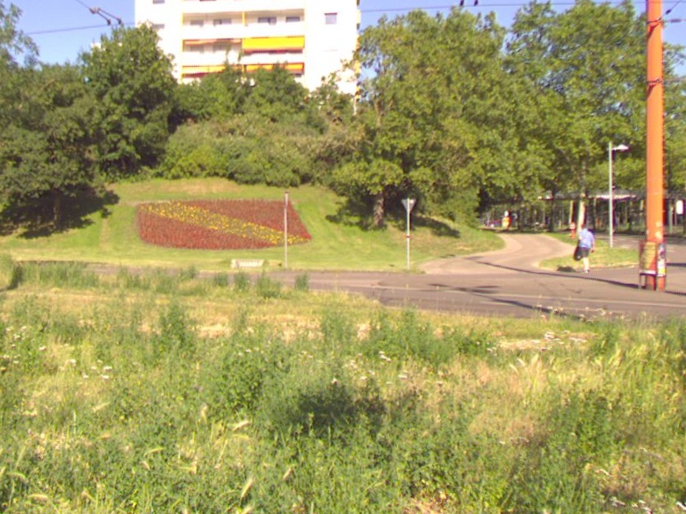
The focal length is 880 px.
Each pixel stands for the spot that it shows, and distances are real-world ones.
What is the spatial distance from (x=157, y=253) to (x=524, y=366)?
3335cm

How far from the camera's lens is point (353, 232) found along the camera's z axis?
47.9 metres

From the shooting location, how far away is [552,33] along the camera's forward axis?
246 feet

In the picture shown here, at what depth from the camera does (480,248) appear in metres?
51.9

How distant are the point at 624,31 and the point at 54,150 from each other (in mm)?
48931

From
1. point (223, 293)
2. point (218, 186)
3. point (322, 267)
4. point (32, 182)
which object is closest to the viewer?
point (223, 293)

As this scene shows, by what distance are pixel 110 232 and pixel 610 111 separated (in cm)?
5086

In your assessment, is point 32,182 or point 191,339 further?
point 32,182

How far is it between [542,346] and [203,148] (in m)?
43.9

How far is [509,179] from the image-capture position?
230 ft

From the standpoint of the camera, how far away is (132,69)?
51.0 metres

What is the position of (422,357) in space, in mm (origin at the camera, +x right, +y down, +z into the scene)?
(751, 955, 9019)

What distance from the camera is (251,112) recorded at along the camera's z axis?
60.2 meters

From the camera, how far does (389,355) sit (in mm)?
9153

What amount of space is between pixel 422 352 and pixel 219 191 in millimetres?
44103

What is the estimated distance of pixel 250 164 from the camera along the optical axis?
52945 millimetres

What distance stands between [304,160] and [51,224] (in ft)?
51.6

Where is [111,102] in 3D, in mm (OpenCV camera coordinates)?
(-14233, -9317, 52294)

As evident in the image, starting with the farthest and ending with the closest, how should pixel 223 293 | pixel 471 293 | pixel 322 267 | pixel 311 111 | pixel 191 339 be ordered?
pixel 311 111 → pixel 322 267 → pixel 471 293 → pixel 223 293 → pixel 191 339

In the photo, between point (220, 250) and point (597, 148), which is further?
point (597, 148)

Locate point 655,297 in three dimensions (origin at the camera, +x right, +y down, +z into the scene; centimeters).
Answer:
(748, 91, 2325)

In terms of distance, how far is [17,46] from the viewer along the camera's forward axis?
2283 centimetres

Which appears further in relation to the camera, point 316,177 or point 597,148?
point 597,148
